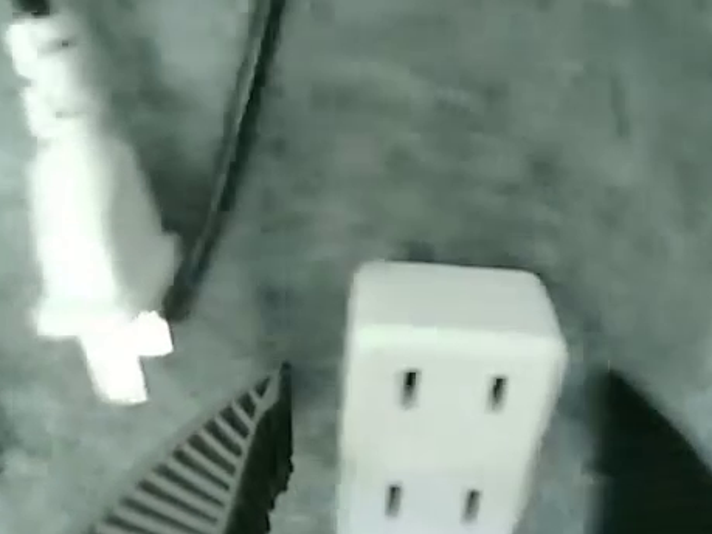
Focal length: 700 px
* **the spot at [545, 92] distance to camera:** 10 centimetres
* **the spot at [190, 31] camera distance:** 9 centimetres
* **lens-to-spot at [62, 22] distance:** 9 centimetres
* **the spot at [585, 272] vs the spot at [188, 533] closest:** the spot at [188, 533]
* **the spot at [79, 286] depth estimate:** 10 centimetres
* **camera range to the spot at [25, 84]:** 10 centimetres
